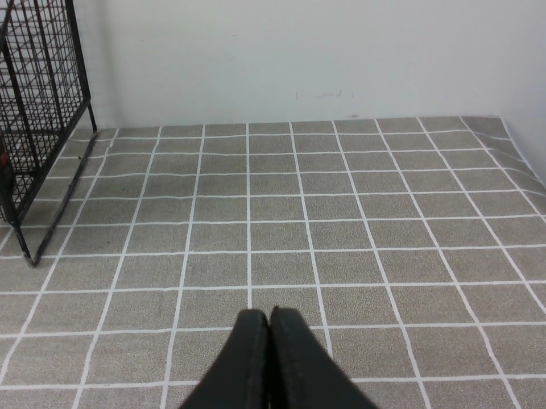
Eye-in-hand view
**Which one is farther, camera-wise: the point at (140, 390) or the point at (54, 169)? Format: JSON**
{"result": "point at (54, 169)"}

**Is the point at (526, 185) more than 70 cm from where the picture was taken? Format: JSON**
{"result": false}

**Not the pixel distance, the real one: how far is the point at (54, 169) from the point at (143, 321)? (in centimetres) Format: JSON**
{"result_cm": 23.6}

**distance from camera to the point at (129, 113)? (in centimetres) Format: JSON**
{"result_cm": 57.2}

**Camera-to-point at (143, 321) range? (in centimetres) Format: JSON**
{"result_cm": 33.0}

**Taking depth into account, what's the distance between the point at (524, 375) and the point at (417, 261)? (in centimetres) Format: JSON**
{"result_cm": 10.7}

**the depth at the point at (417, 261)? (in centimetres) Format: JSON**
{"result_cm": 38.4}

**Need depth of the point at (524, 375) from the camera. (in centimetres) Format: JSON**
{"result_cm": 30.0}

